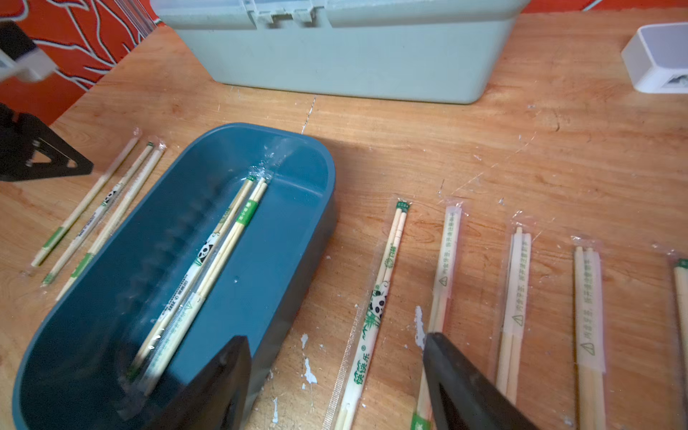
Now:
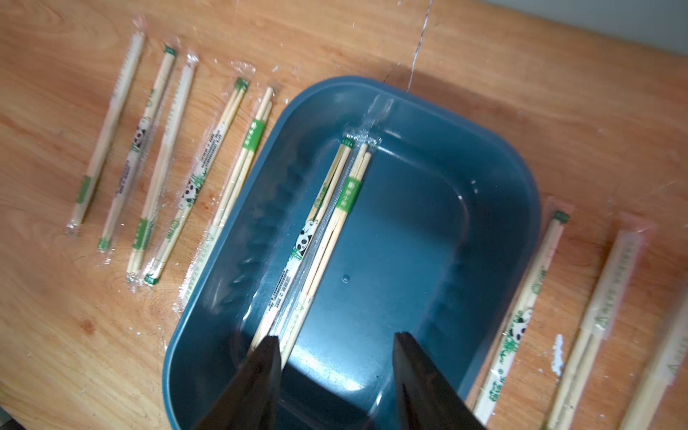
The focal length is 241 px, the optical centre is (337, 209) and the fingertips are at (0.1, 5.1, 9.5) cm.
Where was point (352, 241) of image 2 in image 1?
[246, 247]
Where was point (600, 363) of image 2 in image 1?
[459, 329]
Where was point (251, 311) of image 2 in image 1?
[146, 316]
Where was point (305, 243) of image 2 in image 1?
[206, 251]
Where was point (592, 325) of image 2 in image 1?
[438, 287]
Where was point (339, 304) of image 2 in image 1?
[227, 302]
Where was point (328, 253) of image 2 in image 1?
[224, 257]
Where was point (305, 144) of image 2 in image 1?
[215, 177]
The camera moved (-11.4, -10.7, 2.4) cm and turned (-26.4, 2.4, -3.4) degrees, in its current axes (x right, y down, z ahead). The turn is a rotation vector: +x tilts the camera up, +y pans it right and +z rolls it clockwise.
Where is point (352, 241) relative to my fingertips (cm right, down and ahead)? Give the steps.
Same point in image 1: (246, 247)
Lens distortion: small
Without the rotation = (246, 247) rotated by (26.4, -2.4, 3.4) degrees = (231, 127)
Shift in x = 231 − 352 = -121 px
Pixels from centre = 231 − 337 = -106 px
Depth = (focal length × move right − pixels from centre × move ahead) ÷ shift = (241 × (-11.4) − (-106) × 2.4) ÷ (-121) = (-2747.4 − (-254.4)) ÷ (-121) = -2493 ÷ (-121) = 20.6 cm
Right of the camera ≈ 1.3 cm
Down from the camera ≈ 2.5 cm
Offset = (right, down, depth) − fingertips = (1.3, 2.5, 20.6) − (0.1, 5.1, 9.5) = (1.2, -2.6, 11.1) cm
Between the fingers? no
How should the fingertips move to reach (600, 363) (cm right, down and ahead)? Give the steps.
Same point in image 1: (459, 329)
Lens distortion: small
Without the rotation = (459, 329) rotated by (26.4, -2.4, 3.4) degrees = (431, 214)
Shift in x = 431 − 600 = -169 px
Pixels from centre = 431 − 337 = 94 px
Depth = (focal length × move right − pixels from centre × move ahead) ÷ shift = (241 × (-11.4) − 94 × 2.4) ÷ (-169) = (-2747.4 − 225.6) ÷ (-169) = -2973 ÷ (-169) = 17.6 cm
Right of the camera ≈ 19.3 cm
Down from the camera ≈ 10.5 cm
Offset = (right, down, depth) − fingertips = (19.3, 10.5, 17.6) − (0.1, 5.1, 9.5) = (19.2, 5.4, 8.1) cm
Between the fingers? no
